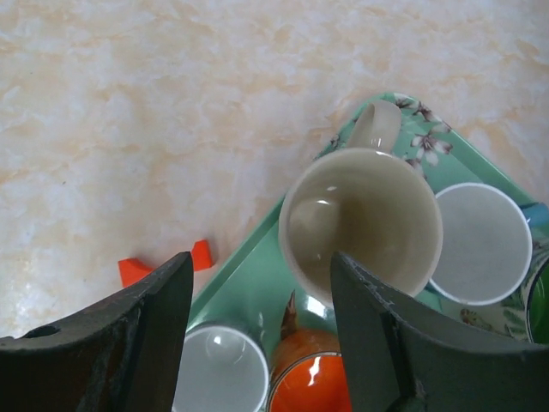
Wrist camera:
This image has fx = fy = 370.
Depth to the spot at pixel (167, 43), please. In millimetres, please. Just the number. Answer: 355
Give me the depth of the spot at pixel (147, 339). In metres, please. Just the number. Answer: 0.088
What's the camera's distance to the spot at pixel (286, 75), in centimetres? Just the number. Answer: 36.1
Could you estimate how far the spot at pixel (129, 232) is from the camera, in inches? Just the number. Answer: 13.3
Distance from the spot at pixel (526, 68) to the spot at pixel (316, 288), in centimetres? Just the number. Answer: 34.8
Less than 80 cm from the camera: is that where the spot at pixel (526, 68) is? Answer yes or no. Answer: yes
